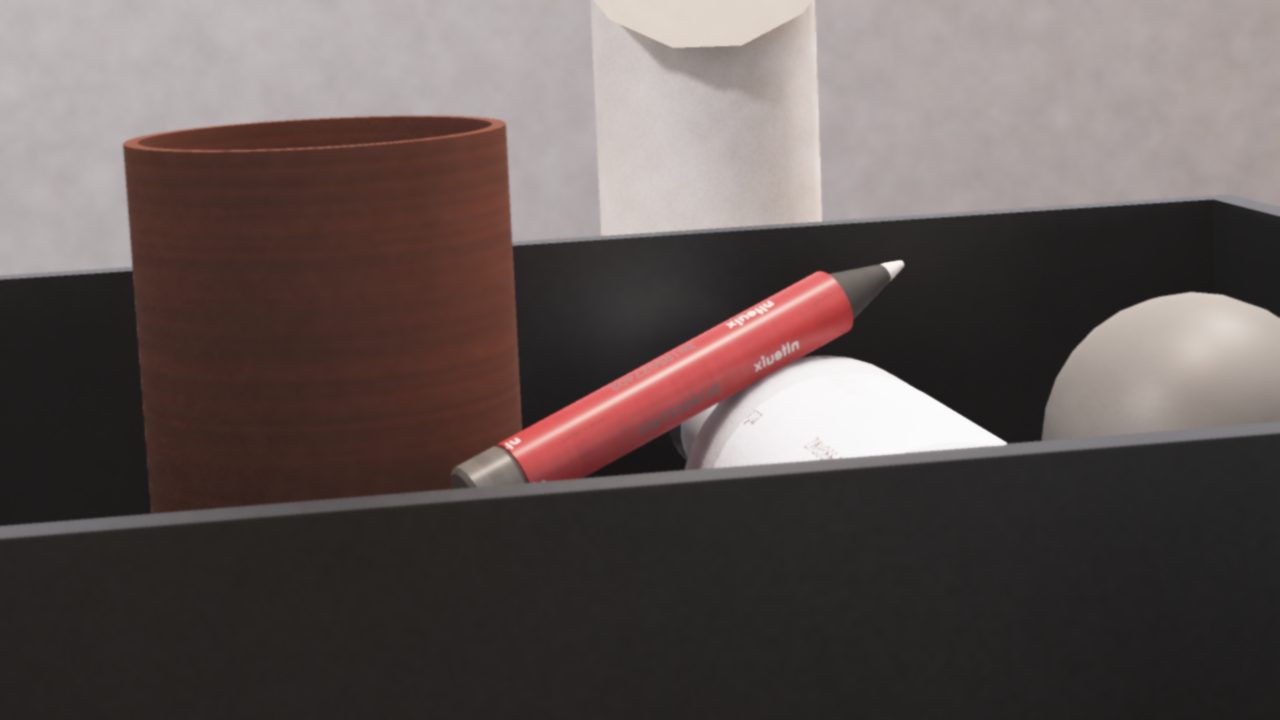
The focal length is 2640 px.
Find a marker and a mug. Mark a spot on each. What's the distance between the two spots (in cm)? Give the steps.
Marker: at (680, 382), depth ≈ 54.3 cm
Mug: at (321, 306), depth ≈ 53.4 cm
Offset in the image plane ≈ 7.5 cm
Depth offset = 54.3 - 53.4 = 0.9 cm
Distance = sqrt(offset in the image plane^2 + depth offset^2) = sqrt(7.5^2 + 0.9^2) = 7.6 cm
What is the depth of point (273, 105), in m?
3.670
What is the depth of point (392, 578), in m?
0.386
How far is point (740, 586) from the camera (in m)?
0.395
